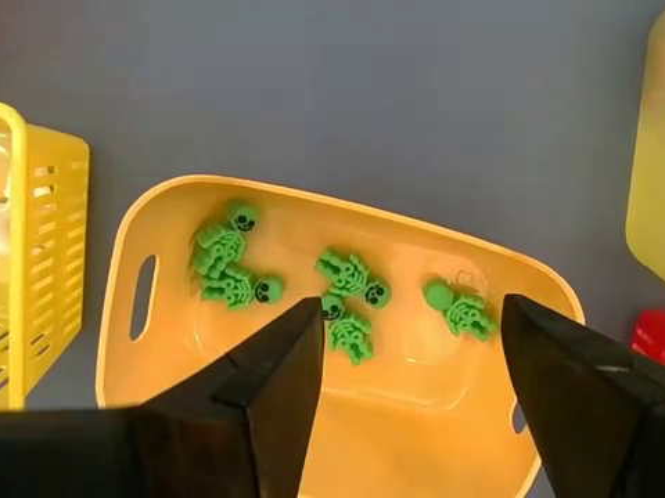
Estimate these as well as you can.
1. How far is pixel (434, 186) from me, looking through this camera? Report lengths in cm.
About 18.9 cm.
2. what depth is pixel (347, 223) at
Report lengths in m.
About 0.194 m.
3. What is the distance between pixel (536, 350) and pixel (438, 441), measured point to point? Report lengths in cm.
About 12.3 cm.
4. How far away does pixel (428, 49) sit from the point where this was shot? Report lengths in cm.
About 17.8 cm.
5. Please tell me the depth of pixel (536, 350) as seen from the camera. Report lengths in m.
About 0.085 m.
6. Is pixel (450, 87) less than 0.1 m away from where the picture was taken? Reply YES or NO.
NO.
